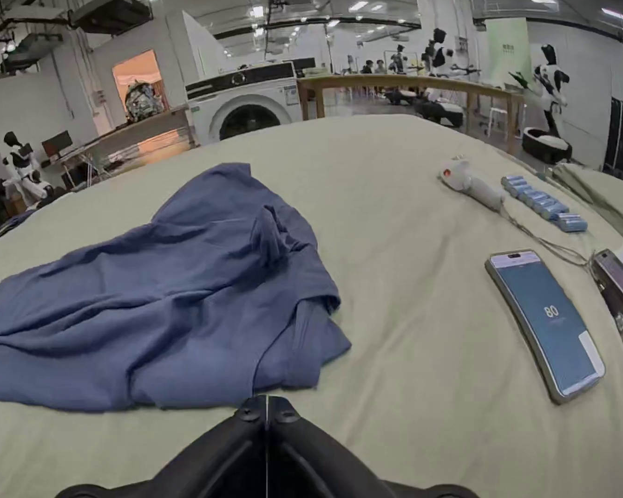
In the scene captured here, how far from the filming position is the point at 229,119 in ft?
4.33

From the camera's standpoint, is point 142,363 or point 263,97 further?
point 263,97

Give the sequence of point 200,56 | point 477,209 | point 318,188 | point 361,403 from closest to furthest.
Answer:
point 361,403 < point 477,209 < point 318,188 < point 200,56

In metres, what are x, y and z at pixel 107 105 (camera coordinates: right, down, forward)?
(-4.552, -3.652, 4.406)

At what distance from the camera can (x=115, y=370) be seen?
6.18 inches

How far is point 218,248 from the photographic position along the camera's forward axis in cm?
28.9

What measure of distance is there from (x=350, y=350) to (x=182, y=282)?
0.17 meters

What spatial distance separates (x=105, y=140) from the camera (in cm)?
123.7

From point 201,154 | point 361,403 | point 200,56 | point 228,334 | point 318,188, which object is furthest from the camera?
point 200,56

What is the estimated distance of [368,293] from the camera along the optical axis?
225 mm

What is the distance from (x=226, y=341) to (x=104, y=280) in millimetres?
208

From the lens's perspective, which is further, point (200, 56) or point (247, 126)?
point (200, 56)

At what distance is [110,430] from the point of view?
12.5 cm

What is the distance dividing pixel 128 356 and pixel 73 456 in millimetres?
105

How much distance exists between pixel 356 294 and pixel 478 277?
0.12 metres

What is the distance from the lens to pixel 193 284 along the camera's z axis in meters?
0.23

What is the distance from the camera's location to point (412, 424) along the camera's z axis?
0.13m

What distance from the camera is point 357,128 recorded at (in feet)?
2.45

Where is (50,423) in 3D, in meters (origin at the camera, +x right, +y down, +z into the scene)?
(-0.228, 0.152, 0.115)

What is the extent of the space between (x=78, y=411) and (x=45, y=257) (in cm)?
44.8

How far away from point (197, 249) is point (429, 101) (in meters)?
4.34

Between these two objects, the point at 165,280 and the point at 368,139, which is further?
the point at 368,139

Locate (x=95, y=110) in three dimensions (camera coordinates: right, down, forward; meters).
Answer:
(-4.559, -3.367, 4.051)
